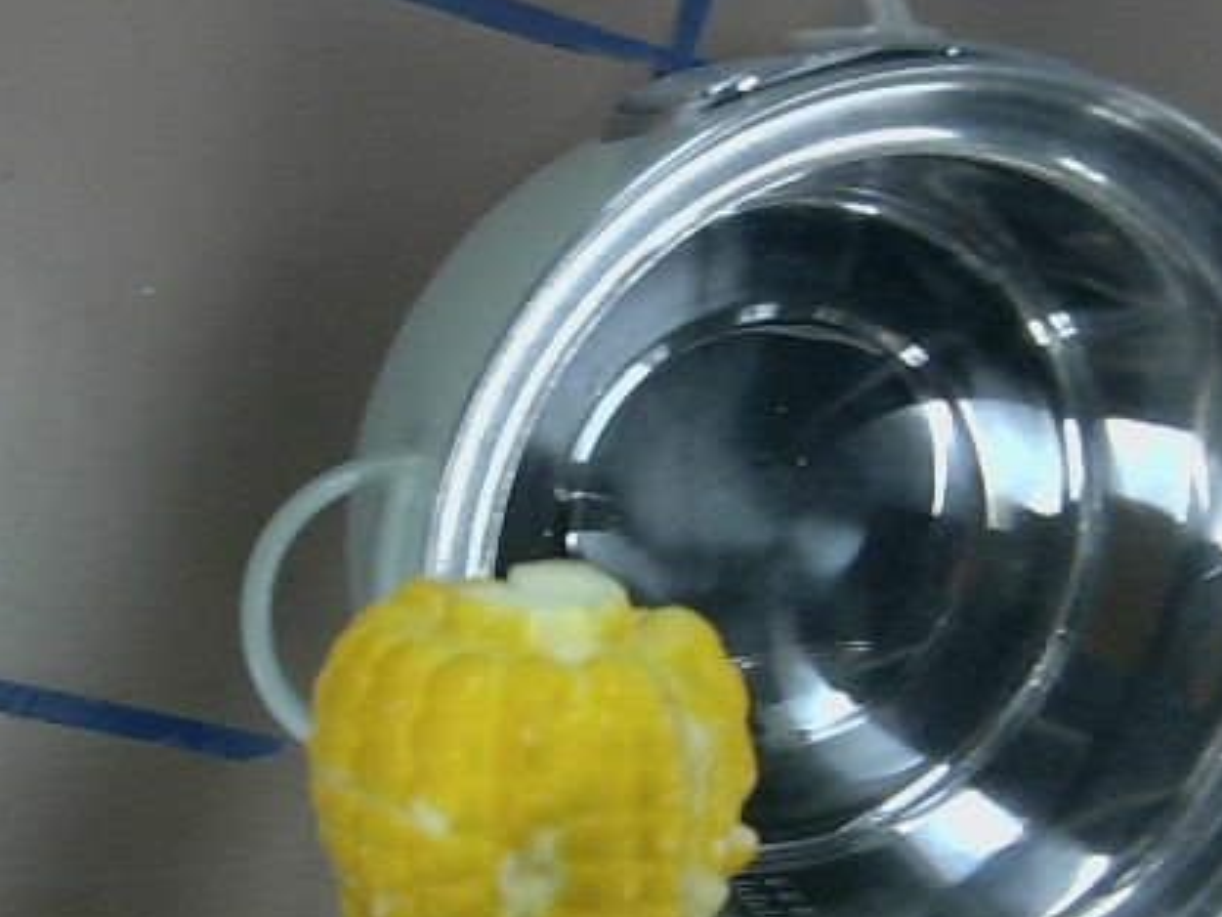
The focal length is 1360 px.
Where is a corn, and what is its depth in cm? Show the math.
Pixel: (526, 739)
Edge pixels: (341, 889), (725, 889)
Apparent size = 725 - 341 = 384 px
Real size ~ 3.9 cm
Depth = focal length * real size / apparent size = 1360 * 3.9 / 384 = 13.8 cm
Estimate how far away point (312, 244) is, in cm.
41.2
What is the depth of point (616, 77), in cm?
41.6
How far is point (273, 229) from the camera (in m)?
0.410
